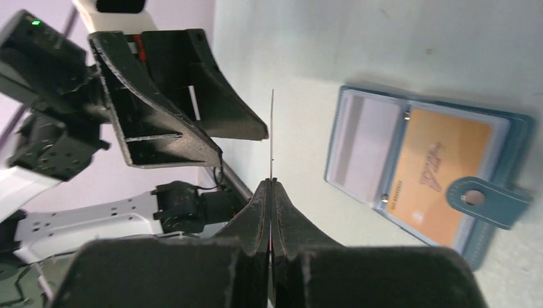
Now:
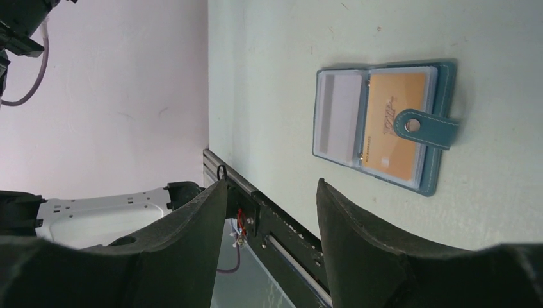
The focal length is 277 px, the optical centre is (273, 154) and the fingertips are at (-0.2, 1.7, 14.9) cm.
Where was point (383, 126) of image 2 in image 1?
[421, 174]
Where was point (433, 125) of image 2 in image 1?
[500, 200]
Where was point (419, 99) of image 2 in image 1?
[477, 154]
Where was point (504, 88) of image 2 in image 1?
out of view
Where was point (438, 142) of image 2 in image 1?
[500, 221]
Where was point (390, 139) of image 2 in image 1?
[429, 193]
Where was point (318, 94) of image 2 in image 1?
[340, 114]
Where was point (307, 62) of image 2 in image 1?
[329, 71]
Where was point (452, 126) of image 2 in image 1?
[523, 203]
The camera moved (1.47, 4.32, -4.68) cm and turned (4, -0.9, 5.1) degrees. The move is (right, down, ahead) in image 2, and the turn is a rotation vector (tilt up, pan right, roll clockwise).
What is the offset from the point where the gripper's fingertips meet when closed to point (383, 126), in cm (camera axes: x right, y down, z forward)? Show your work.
In image 1: (421, 174)
Lens distortion: small
With the camera's turn undone = (421, 174) rotated by (-4, 0.9, -5.1) degrees = (430, 180)
Parallax in y = 180 - 126 = 54 px
Pixels from centre = 180 - 154 = 26 px
Depth = (focal length * move down - pixels from centre * move ahead) / parallax = (277 * 4.32 - 26 * (-4.68)) / 54 = (1196.64 - (-121.68)) / 54 = 1318.32 / 54 = 24.4 cm
Right of the camera = (x - centre x) * depth / focal length = (383 - 273) * 24.4 / 277 = 9.7 cm
Down from the camera = (y - centre y) * depth / focal length = (126 - 154) * 24.4 / 277 = -2.5 cm
From the fingertips = (right, down, depth) - fingertips = (9.7, -2.5, 24.4) - (-0.2, 1.7, 14.9) = (9.9, -4.2, 9.5) cm
Is that point where the fingertips would close? no
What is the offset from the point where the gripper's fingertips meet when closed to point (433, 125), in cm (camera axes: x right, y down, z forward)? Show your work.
In image 1: (500, 200)
Lens distortion: small
With the camera's turn undone = (500, 200) rotated by (-4, 0.9, -5.1) degrees = (514, 200)
Parallax in x = 514 - 433 = 81 px
Pixels from centre = 514 - 273 = 241 px
Depth = (focal length * move right - pixels from centre * move ahead) / parallax = (277 * 1.47 - 241 * (-4.68)) / 81 = (407.19 - (-1127.88)) / 81 = 1535.07 / 81 = 19.0 cm
Right of the camera = (x - centre x) * depth / focal length = (433 - 273) * 19.0 / 277 = 11.0 cm
Down from the camera = (y - centre y) * depth / focal length = (125 - 154) * 19.0 / 277 = -2.0 cm
From the fingertips = (right, down, depth) - fingertips = (11.0, -2.0, 19.0) - (-0.2, 1.7, 14.9) = (11.2, -3.7, 4.1) cm
Is that point where the fingertips would close? no
